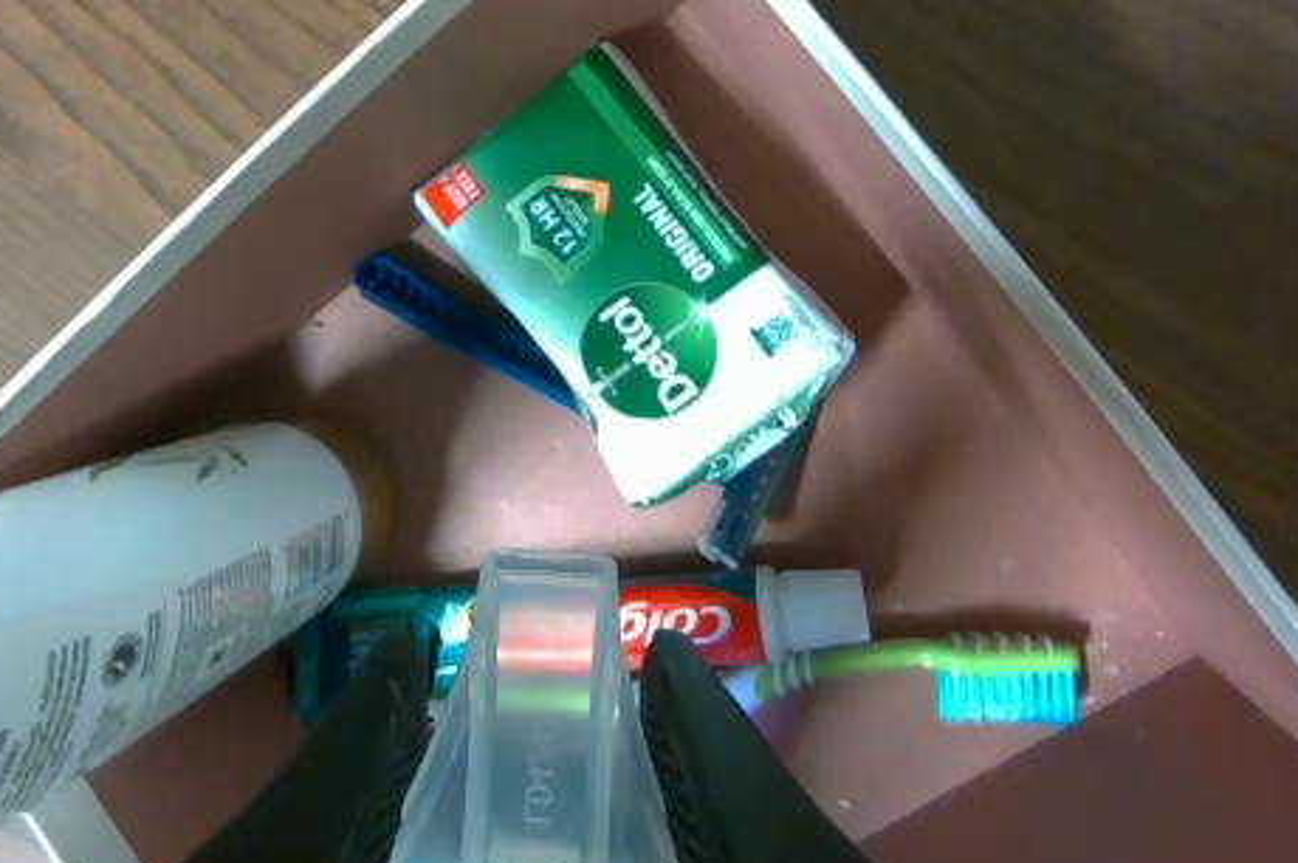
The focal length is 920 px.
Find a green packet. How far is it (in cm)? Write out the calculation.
Pixel: (579, 212)
Endpoints: (502, 124), (763, 449)
Size in pixels = √((763 − 502)² + (449 − 124)²) = 417 px
True size ≈ 8.7 cm
Depth = focal length × true size ÷ size in pixels = 920 × 8.7 ÷ 417 = 19.2 cm
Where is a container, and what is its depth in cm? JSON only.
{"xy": [1000, 489], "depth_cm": 20.8}
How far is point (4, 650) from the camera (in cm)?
12.4
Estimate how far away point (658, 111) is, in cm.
18.9
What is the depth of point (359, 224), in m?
0.198
